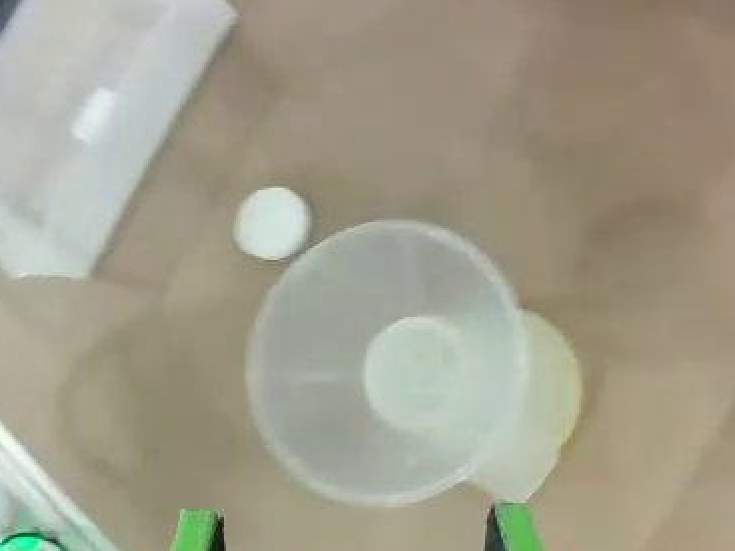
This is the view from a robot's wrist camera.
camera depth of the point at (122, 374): 56.3 centimetres
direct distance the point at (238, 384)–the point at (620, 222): 29.0 centimetres
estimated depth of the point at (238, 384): 51.9 centimetres
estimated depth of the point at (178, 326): 55.1 centimetres
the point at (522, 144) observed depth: 47.6 centimetres
